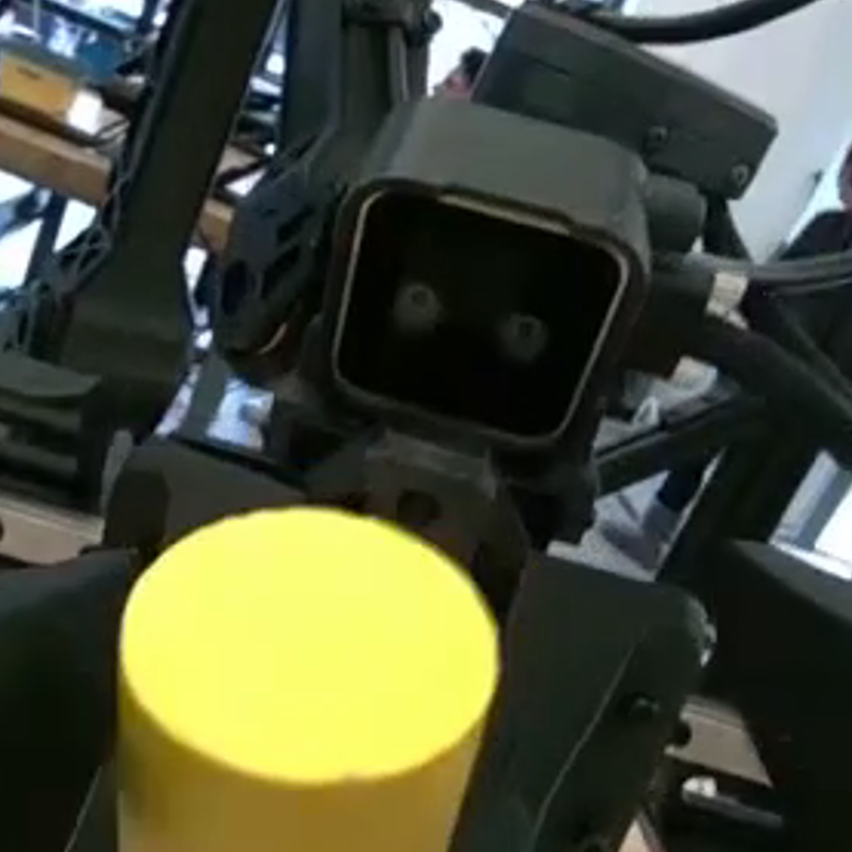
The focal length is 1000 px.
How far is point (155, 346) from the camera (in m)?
0.502
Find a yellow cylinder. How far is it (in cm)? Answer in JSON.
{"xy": [299, 776], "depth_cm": 7.0}
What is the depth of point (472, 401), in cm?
16.7
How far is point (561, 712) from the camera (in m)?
0.134
